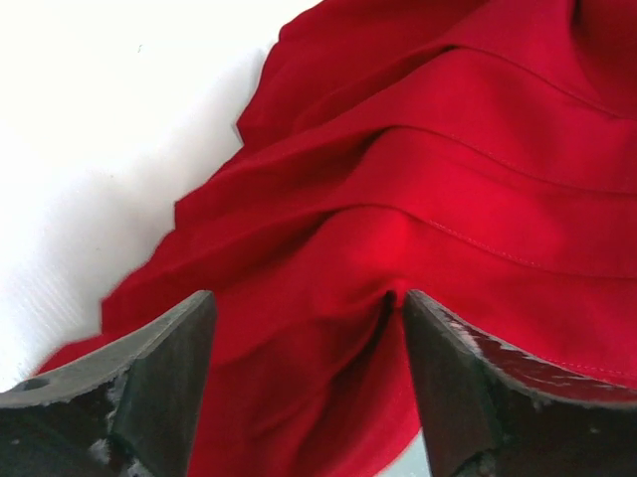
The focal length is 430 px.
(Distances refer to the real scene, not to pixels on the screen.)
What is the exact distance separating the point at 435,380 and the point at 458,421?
15 millimetres

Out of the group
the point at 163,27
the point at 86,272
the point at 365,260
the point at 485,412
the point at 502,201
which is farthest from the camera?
the point at 163,27

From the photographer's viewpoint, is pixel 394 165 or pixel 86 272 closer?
pixel 394 165

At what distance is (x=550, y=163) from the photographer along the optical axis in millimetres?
204

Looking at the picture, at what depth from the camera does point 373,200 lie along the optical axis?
0.179m

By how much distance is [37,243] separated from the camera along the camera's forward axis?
30.6 cm

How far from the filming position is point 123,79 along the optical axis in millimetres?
359

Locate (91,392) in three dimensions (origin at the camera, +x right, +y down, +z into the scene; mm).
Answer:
(-34, 23, 63)

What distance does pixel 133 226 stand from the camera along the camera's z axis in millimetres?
345

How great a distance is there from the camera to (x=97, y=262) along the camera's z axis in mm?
326

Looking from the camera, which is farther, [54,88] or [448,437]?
[54,88]

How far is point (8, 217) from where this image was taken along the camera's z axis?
0.300 m

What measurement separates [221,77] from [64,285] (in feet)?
0.765

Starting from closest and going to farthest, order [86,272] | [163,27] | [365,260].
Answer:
1. [365,260]
2. [86,272]
3. [163,27]

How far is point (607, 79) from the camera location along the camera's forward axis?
0.212m

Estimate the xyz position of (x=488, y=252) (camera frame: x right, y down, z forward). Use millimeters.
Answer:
(72, 6, 183)

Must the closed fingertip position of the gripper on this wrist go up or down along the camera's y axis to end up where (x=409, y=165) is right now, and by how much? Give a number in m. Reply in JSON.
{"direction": "up", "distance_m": 0.050}

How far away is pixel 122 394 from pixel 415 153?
0.152m

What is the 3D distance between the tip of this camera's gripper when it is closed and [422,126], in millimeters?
95

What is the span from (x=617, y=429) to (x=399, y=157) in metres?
0.151

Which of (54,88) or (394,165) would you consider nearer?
(394,165)

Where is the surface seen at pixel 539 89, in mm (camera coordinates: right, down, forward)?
(106, -72, 207)

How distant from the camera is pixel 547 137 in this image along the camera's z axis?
0.672 ft

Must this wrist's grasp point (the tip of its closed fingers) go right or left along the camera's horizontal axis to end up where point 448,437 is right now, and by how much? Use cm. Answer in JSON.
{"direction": "right", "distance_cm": 3.1}

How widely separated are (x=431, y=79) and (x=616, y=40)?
9.5cm

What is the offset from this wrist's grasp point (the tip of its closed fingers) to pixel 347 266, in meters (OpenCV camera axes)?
(0.015, -0.008, 0.021)

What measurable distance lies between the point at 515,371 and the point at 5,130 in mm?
364
